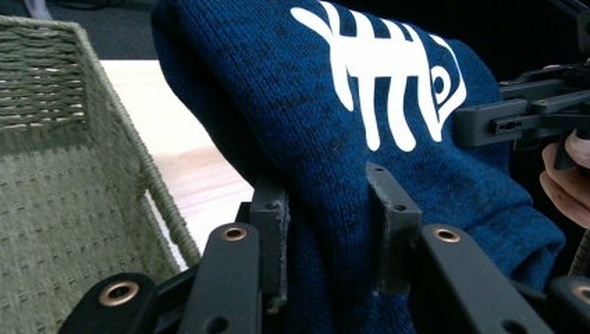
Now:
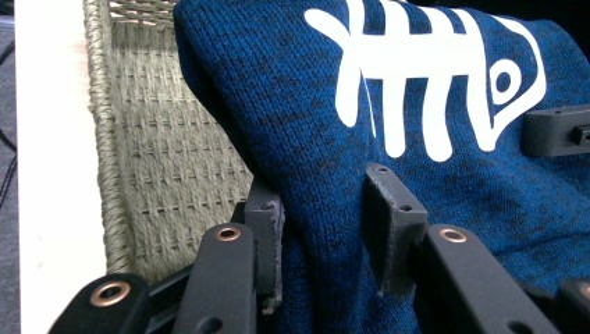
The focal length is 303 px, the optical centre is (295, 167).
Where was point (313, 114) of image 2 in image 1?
moved
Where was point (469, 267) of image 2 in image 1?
on the gripper
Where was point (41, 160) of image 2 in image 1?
out of view
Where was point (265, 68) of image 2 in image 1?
moved
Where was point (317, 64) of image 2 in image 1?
moved
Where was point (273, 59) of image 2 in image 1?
moved
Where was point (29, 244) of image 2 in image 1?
out of view
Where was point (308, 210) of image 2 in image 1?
moved
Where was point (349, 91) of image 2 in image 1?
moved
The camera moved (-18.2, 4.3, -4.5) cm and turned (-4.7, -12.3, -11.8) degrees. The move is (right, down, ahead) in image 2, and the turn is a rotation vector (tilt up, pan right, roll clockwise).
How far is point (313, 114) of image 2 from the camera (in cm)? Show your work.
Same point in image 1: it moved, so can't triangulate
Depth ≈ 8.2 cm
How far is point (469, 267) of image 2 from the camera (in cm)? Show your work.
Same point in image 1: it moves with the camera, so can't triangulate
Depth ≈ 5.6 cm
